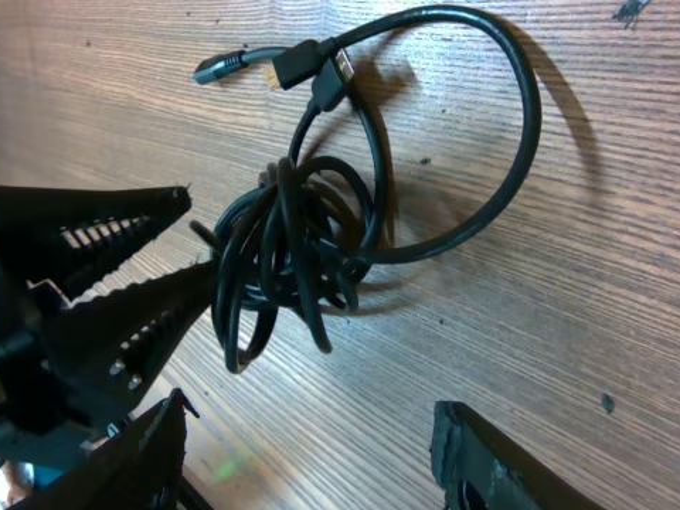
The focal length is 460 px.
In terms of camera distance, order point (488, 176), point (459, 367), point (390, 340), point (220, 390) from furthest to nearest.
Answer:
point (220, 390) → point (390, 340) → point (459, 367) → point (488, 176)

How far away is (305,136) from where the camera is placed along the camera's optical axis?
0.778ft

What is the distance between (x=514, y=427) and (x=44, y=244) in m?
0.211

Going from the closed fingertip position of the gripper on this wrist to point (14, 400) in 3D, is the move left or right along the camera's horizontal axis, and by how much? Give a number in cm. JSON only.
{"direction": "left", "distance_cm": 10.1}

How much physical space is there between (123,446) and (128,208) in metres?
0.143

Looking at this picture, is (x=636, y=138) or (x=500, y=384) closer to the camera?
(x=636, y=138)

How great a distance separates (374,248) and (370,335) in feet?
0.168

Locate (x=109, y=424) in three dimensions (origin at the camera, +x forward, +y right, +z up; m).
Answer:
(0.180, -0.093, -0.068)

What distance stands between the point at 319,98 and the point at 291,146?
0.144ft

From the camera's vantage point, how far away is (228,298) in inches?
6.90

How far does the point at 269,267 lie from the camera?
0.580ft

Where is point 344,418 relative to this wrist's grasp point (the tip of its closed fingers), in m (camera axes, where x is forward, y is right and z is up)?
(0.177, 0.008, -0.062)

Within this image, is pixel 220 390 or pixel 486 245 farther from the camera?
pixel 220 390

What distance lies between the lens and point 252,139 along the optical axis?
266 millimetres

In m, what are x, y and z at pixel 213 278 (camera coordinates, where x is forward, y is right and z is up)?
(0.182, -0.051, -0.009)

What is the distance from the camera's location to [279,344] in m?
0.295

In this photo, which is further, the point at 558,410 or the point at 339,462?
the point at 339,462

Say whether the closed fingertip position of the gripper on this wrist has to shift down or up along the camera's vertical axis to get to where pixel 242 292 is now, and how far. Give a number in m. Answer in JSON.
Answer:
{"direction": "up", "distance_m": 0.020}

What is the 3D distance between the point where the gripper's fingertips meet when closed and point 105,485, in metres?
0.044

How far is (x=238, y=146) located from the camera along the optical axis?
0.275 metres

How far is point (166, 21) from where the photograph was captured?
0.962 feet

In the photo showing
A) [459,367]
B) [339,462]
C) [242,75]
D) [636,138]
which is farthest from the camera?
[339,462]

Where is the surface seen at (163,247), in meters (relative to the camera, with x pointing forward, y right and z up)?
(0.365, -0.143, 0.006)

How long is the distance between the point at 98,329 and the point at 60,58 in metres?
0.378

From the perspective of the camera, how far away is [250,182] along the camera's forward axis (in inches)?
10.87

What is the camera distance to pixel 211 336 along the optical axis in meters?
0.349

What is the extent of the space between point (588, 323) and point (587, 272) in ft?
0.064
